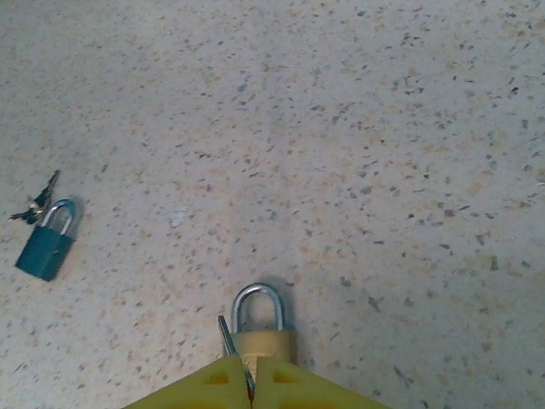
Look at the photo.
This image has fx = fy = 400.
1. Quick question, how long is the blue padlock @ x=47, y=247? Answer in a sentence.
The estimate for the length of the blue padlock @ x=47, y=247 is 4 cm.
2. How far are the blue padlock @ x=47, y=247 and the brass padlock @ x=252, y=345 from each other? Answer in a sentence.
A straight line from the blue padlock @ x=47, y=247 to the brass padlock @ x=252, y=345 would be 12 cm long.
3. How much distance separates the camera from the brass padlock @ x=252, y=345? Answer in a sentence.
The estimated depth of the brass padlock @ x=252, y=345 from the camera is 13 cm.
